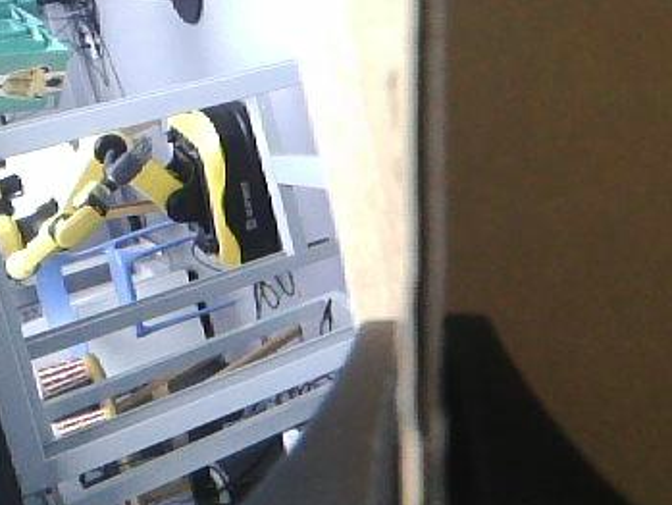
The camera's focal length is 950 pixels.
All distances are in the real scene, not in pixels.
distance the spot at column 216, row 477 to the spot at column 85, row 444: 1.4 feet
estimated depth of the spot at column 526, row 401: 0.3 feet
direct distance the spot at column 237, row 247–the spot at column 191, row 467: 4.7 feet
